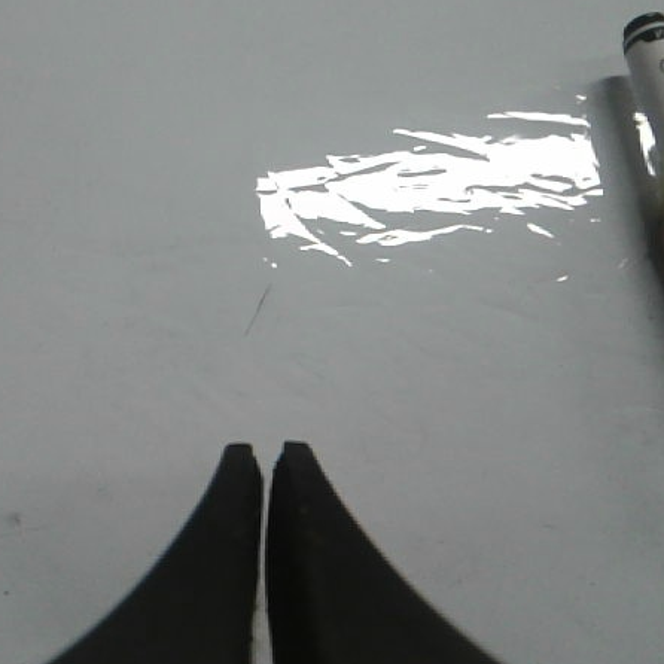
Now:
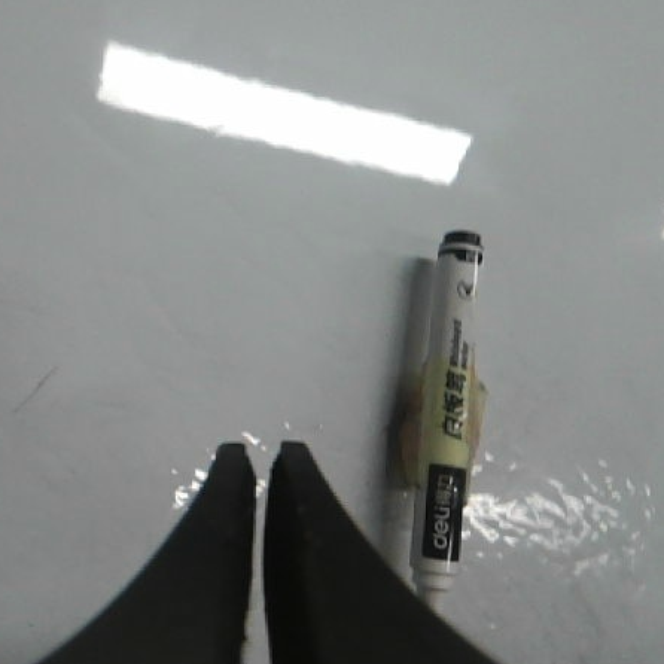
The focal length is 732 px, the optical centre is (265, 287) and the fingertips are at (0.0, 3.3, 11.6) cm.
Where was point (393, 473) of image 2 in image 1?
out of view
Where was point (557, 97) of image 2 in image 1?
out of view
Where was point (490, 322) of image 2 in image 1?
out of view
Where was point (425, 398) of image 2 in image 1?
out of view
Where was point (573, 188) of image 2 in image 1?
out of view
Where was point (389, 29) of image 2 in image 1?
out of view
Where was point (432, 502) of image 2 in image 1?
out of view
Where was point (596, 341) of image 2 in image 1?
out of view
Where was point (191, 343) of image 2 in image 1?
[392, 228]
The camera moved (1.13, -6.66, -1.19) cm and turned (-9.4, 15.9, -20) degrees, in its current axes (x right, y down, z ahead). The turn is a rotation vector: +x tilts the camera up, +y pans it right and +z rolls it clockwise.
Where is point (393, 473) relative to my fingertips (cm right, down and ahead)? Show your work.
Same point in image 1: out of view, so can't triangulate
Estimated depth ≈ 24.8 cm
Right of the camera = (x − centre x) × depth / focal length = (393 − 265) × 24.8 / 732 = 4.3 cm
Down from the camera = (y − centre y) × depth / focal length = (473 − 287) × 24.8 / 732 = 6.3 cm
From the fingertips = (right, down, depth) − fingertips = (4.3, 6.3, 24.8) − (0.0, 3.3, 11.6) = (4.3, 3.0, 13.2) cm
Is that point where the fingertips would close? no
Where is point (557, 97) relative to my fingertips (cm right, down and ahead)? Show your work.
Same point in image 1: out of view, so can't triangulate
Estimated depth ≈ 30.4 cm
Right of the camera ≈ 12.0 cm
Down from the camera ≈ -7.8 cm
From the fingertips = (right, down, depth) − fingertips = (12.0, -7.8, 30.4) − (0.0, 3.3, 11.6) = (12.0, -11.1, 18.8) cm
Is that point where the fingertips would close? no
